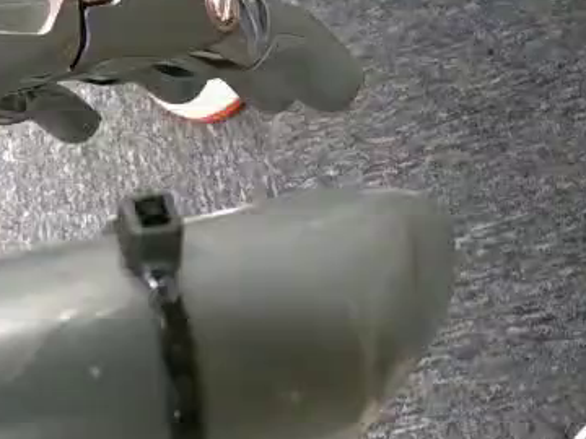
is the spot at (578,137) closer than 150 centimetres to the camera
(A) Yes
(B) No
(A)
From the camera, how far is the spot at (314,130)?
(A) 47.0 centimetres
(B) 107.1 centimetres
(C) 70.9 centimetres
(C)
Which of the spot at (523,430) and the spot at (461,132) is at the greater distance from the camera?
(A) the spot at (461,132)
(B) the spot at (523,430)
(A)
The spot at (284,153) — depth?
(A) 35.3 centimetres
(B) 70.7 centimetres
(B)
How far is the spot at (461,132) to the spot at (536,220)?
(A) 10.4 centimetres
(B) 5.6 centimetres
(A)
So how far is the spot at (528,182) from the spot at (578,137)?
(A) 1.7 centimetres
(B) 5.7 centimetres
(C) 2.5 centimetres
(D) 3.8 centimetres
(B)
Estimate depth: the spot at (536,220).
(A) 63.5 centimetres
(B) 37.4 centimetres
(A)
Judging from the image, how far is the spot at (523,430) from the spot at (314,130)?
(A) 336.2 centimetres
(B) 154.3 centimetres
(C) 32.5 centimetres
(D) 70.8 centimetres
(C)
